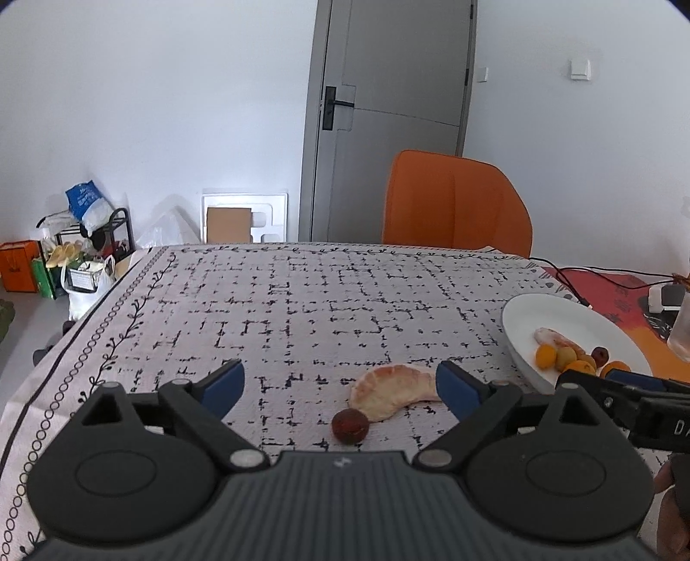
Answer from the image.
Q1. The peeled pomelo segment at (395, 391): less than 10 cm from camera?
A1. nope

Q2. Depth reading at the patterned tablecloth at (302, 311)? Tell me briefly.
A2. Estimated at 33.7 cm.

Q3. farther from camera: the orange chair at (457, 207) or the dark red date at (350, 425)? Answer in a sentence.
A3. My answer is the orange chair.

Q4. depth of point (359, 288)
Tell me briefly.
A4. About 38.8 cm from the camera.

